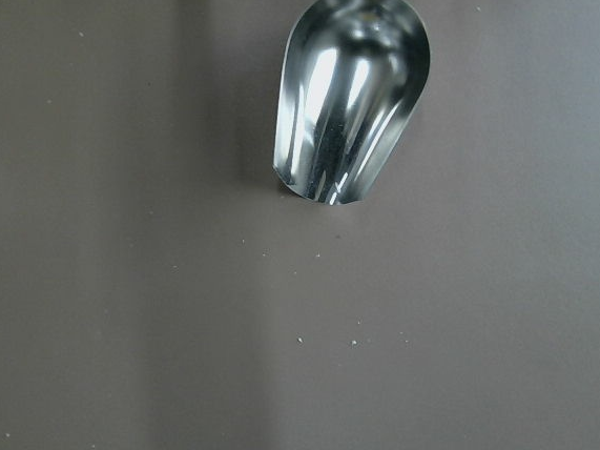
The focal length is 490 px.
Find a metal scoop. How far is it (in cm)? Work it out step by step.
Location: (355, 68)
Edges: (284, 65), (426, 81)
Span in the image = √((426 − 284)² + (81 − 65)²) = 143 px
True span ≈ 9.6 cm
Depth = focal length × true span / span in the image = 490 × 9.6 / 143 = 32.9 cm
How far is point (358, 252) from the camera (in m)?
0.356
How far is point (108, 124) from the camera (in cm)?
36.7
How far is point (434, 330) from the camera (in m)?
0.352
